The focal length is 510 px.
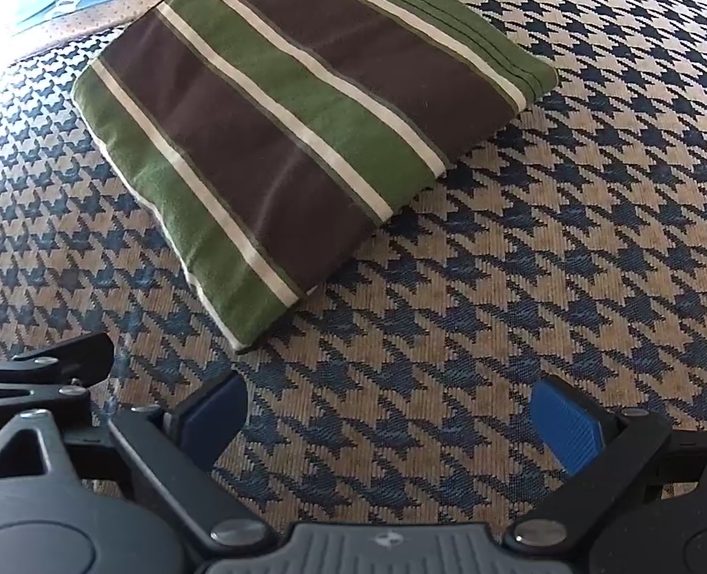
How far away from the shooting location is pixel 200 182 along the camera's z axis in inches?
8.50

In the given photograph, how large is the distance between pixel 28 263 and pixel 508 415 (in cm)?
26.1

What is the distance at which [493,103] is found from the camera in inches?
7.87

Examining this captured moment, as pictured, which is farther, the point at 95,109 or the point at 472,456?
the point at 95,109

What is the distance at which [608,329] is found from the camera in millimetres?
184

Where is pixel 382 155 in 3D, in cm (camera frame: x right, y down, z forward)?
(1.1, -5.2, 19.7)

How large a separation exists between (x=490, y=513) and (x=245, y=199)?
15.4 cm

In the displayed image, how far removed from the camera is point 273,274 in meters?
0.20

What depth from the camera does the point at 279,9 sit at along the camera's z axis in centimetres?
23.9

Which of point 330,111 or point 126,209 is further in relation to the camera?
point 126,209

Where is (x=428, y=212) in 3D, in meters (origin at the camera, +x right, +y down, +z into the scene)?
(0.033, -0.032, 0.221)

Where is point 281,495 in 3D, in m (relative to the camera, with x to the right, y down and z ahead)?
(-0.027, 0.077, 0.178)

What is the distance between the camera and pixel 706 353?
170 mm

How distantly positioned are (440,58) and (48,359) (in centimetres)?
19.7

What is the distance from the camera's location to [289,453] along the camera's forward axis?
185 mm

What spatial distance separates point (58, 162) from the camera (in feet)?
0.92

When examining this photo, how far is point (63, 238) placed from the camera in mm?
253

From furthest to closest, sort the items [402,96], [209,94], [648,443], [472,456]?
[209,94] → [402,96] → [472,456] → [648,443]

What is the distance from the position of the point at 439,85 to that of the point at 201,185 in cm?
11.2

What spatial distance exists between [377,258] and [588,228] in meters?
0.09

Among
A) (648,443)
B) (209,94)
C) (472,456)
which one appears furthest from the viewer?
(209,94)

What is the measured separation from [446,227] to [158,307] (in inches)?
5.32

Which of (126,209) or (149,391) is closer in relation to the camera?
(149,391)
